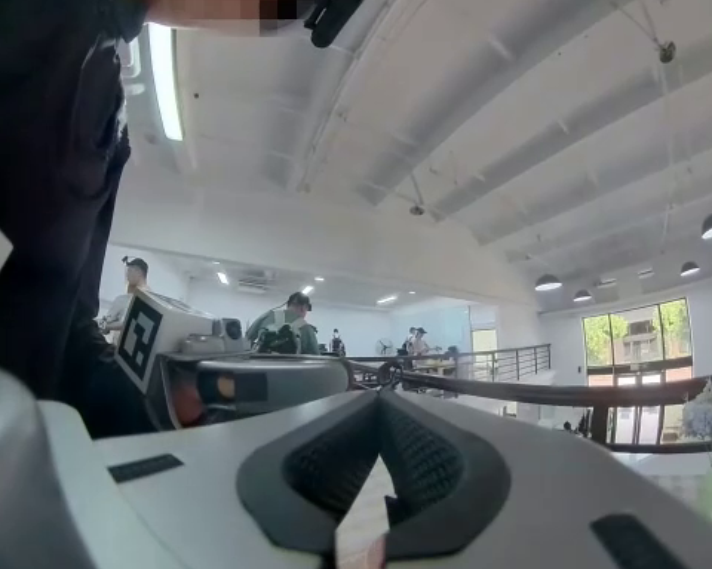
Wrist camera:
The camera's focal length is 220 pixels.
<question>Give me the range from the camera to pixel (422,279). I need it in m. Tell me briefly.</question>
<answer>Somewhere near 4.09 m.</answer>
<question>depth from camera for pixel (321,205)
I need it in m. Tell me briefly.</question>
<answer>3.56 m or so.</answer>
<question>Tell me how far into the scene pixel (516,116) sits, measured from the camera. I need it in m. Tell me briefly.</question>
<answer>Depth: 1.95 m.</answer>
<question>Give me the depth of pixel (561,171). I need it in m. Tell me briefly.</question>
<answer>About 2.50 m.</answer>
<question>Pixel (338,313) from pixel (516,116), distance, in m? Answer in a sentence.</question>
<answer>I get 5.75 m.</answer>
